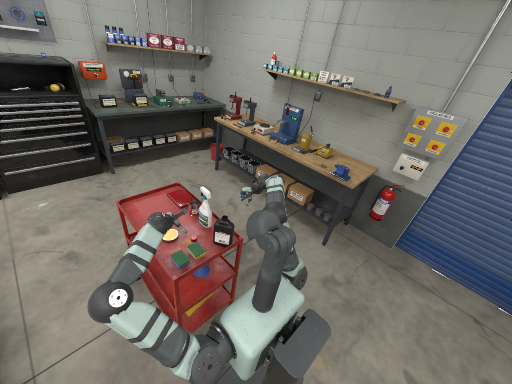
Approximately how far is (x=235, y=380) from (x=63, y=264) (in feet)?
5.990

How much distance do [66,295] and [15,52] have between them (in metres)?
2.832

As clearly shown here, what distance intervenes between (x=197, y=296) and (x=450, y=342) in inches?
87.03

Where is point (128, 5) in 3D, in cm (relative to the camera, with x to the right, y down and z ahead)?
(-174.8, -255.6, 300.6)

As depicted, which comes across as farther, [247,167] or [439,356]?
[247,167]

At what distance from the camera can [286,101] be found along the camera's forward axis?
10.400 feet

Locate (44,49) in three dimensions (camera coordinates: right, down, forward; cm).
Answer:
(-256.7, -173.0, 266.2)

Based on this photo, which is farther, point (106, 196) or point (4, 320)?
point (106, 196)

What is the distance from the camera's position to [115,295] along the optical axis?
498 millimetres

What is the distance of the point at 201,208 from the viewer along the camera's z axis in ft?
4.576

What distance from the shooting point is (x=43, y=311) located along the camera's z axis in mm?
1656

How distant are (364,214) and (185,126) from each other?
12.061 feet

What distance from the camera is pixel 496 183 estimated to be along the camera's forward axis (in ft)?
6.676

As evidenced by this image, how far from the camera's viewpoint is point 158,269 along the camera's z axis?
1505mm

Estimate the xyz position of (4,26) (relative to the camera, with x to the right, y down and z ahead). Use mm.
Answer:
(-2650, -1744, 2310)

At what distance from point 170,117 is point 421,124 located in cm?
390.5

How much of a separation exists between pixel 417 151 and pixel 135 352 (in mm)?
2956

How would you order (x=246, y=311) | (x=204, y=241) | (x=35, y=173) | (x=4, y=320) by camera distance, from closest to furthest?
(x=246, y=311) → (x=204, y=241) → (x=4, y=320) → (x=35, y=173)

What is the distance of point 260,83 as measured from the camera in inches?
133.68

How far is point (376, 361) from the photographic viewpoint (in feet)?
5.560

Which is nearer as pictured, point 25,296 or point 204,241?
point 204,241

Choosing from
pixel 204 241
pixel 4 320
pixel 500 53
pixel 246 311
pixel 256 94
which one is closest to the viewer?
pixel 246 311

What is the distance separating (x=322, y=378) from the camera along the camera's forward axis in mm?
1557
